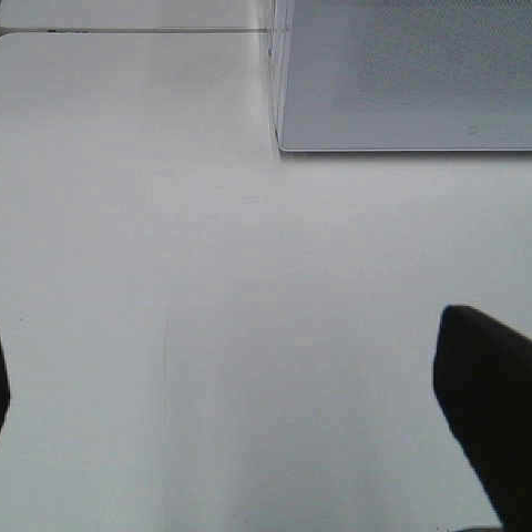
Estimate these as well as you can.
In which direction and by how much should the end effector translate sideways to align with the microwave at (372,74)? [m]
Just about 0.131 metres right.
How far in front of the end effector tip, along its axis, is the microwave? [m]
It's 0.375 metres.
